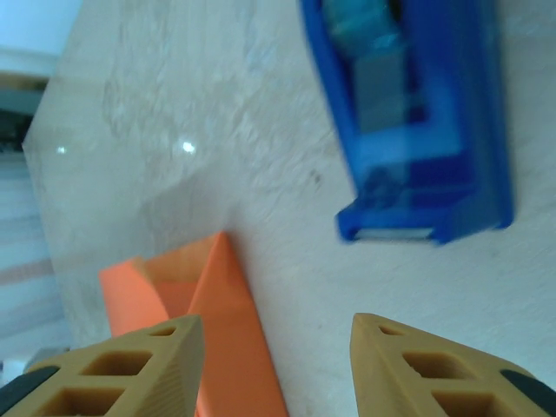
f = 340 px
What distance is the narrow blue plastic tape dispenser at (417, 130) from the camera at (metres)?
0.128 metres
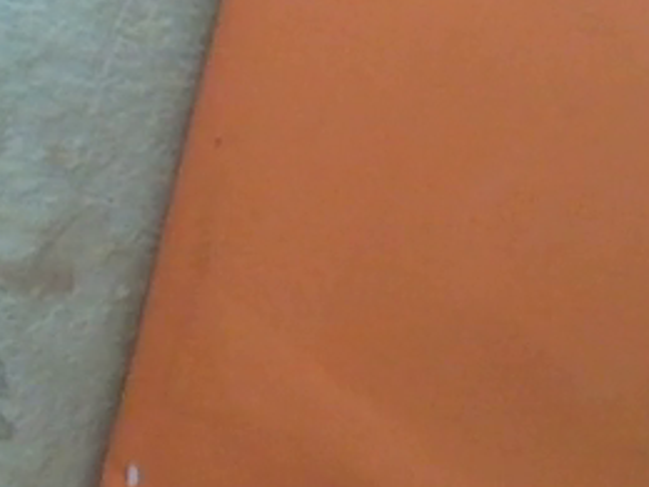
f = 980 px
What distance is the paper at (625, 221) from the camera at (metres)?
0.054 metres
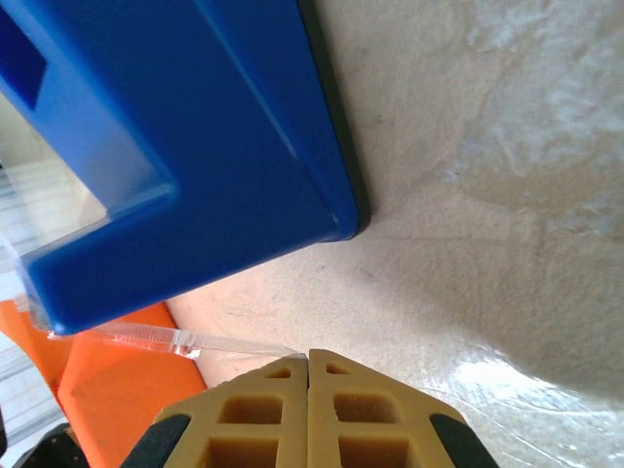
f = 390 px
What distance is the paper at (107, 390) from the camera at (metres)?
0.216 metres
